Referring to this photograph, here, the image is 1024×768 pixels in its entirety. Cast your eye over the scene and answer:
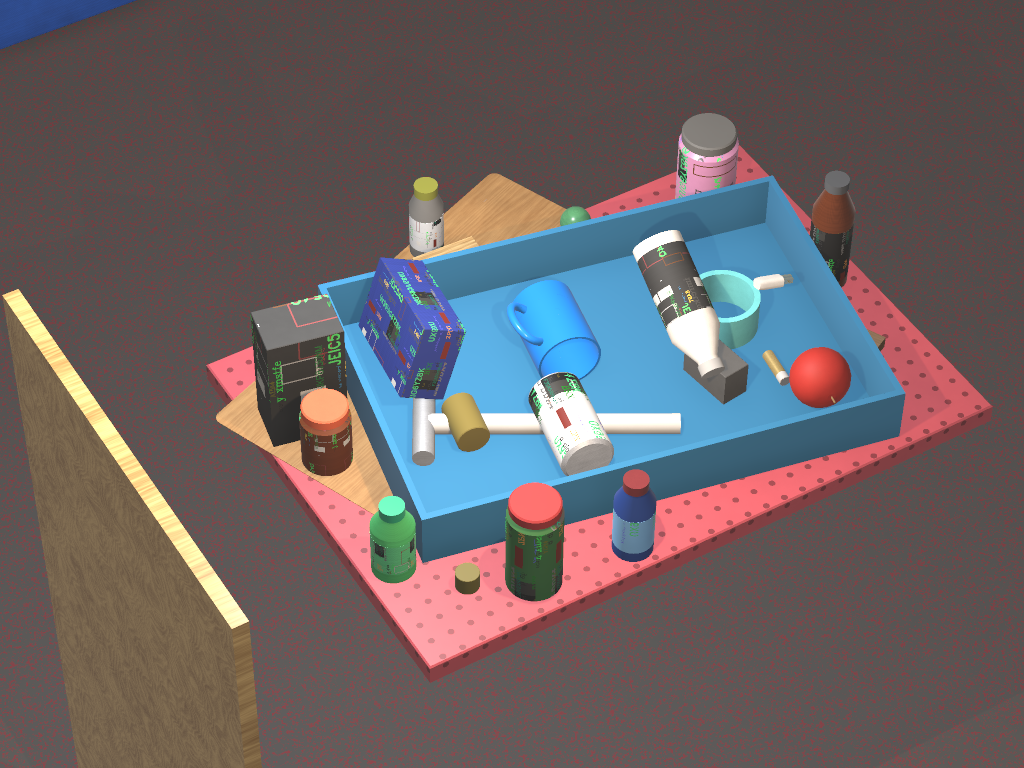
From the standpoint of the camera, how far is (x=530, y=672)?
4345mm

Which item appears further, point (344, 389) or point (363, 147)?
point (363, 147)

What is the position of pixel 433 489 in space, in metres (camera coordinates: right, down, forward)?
(-0.092, 0.124, 3.566)

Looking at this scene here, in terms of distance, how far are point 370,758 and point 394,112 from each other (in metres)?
1.35

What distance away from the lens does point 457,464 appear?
359.3 centimetres

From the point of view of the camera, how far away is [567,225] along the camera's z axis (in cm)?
377.1

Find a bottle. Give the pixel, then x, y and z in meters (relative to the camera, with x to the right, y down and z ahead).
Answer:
(834, 224), at (0.394, -0.195, 3.719)

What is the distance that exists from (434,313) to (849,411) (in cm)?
50.1

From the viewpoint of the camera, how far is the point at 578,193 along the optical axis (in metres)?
5.04

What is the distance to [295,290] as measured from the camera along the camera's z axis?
191.87 inches

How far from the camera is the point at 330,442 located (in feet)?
11.59

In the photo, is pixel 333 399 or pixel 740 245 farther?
pixel 740 245

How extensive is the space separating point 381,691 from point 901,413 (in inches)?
41.16

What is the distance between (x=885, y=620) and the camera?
4416 millimetres

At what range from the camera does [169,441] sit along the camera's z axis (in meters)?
4.65

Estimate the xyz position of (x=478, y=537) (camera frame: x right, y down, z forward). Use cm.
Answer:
(-3.8, 17.6, 349.4)

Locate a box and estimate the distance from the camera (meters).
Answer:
(411, 328), 3.580 meters

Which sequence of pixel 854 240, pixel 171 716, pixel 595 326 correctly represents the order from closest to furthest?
pixel 171 716
pixel 595 326
pixel 854 240

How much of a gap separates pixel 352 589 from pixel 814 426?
109.1 cm
